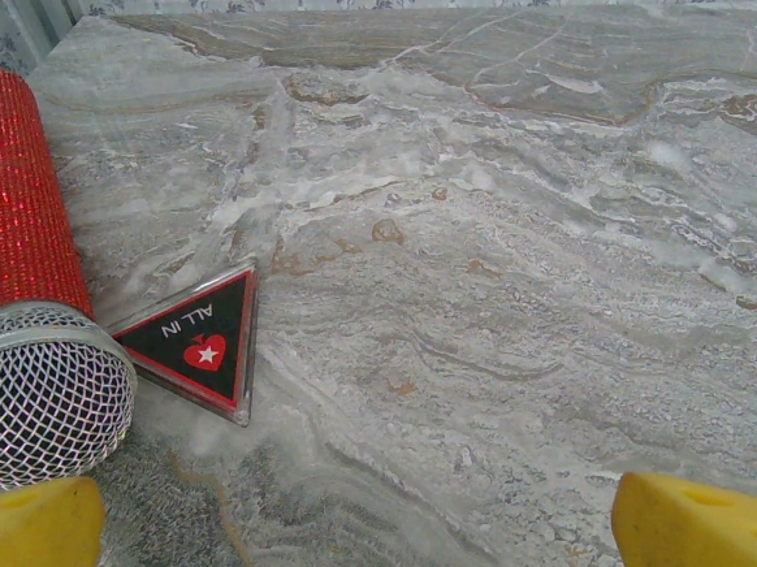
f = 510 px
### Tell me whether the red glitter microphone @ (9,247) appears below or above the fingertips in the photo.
above

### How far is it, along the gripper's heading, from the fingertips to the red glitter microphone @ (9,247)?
~3.7 in

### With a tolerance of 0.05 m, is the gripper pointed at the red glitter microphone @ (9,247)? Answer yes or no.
no

